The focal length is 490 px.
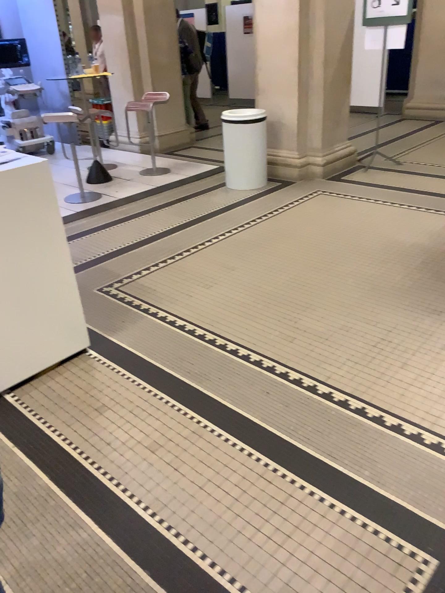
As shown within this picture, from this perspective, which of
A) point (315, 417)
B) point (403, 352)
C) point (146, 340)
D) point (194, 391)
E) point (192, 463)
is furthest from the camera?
point (146, 340)

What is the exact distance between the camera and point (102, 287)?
10.8ft

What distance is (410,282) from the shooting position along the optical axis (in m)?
3.08

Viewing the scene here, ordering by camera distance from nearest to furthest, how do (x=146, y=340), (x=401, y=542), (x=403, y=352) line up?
(x=401, y=542) → (x=403, y=352) → (x=146, y=340)

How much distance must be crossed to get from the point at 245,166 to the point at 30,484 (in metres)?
3.80

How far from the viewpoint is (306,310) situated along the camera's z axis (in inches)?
113

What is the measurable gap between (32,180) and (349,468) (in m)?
1.73

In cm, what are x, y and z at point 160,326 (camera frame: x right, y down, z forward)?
(-36, 18, 281)

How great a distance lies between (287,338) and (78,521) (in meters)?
1.36

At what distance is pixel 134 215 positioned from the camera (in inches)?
181

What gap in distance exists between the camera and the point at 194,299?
306 centimetres

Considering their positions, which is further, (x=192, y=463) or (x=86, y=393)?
(x=86, y=393)

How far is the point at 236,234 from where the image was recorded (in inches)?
158

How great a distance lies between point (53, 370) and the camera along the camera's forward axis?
97.0 inches

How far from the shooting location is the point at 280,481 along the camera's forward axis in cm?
178

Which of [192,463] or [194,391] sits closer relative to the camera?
[192,463]

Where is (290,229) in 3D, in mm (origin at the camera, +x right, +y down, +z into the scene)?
(541, -535, 4035)

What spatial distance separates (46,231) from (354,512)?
1696 millimetres

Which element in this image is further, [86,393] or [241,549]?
[86,393]

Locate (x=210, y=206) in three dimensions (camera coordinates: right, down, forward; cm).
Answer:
(-12, -84, 468)

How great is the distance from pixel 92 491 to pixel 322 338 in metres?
1.37

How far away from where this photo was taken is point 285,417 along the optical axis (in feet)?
6.85

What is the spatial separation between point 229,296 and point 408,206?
2.22 m
